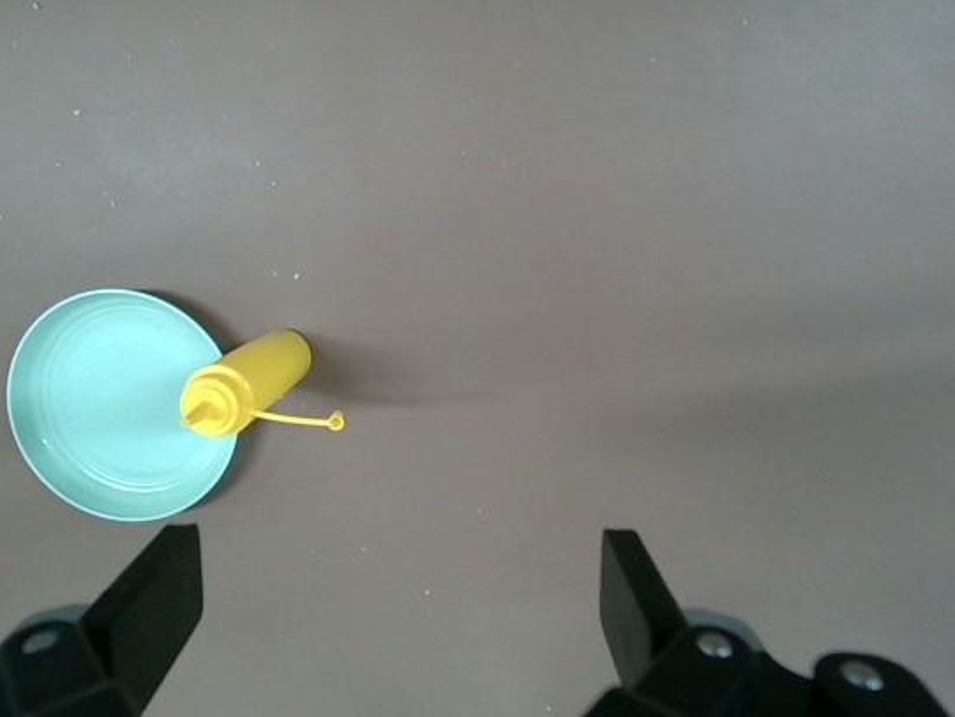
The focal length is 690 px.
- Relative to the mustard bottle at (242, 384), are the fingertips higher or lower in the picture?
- lower
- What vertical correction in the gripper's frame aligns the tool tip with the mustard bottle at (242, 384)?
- down: 2.7 centimetres
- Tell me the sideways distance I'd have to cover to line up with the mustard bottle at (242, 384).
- left: 12.0 centimetres
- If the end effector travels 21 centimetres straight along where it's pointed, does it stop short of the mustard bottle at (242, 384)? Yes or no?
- yes
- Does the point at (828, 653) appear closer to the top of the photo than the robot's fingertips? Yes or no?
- no
